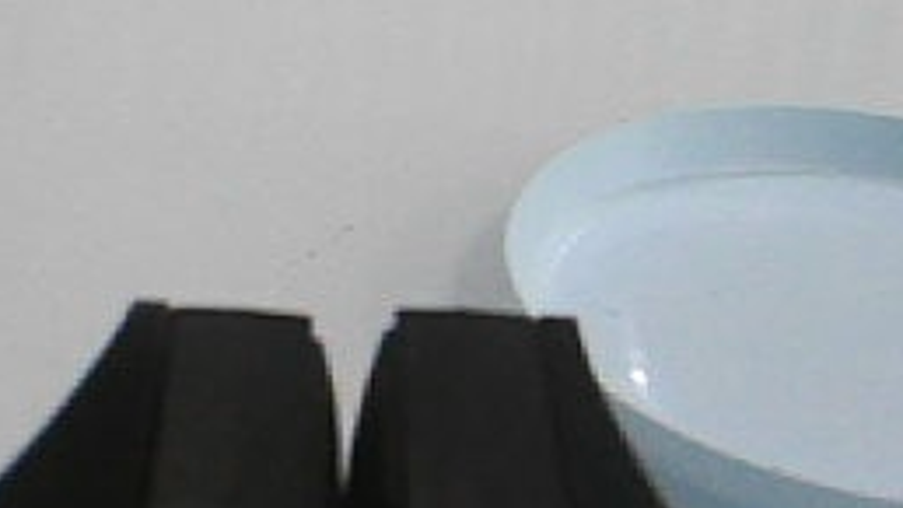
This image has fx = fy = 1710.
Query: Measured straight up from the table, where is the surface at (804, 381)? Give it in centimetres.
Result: Roughly 0.0 centimetres.
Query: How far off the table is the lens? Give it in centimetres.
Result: Roughly 25.6 centimetres.
